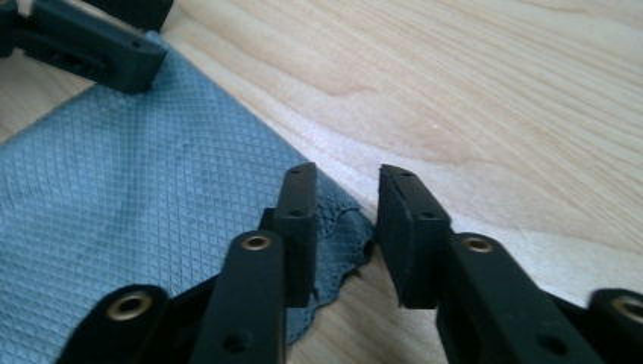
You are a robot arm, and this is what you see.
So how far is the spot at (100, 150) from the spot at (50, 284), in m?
Around 0.051 m, point to point.
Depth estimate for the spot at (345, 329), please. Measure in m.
The camera is 0.098 m from the spot at (345, 329).
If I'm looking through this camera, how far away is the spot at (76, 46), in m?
Somewhere near 0.105 m.
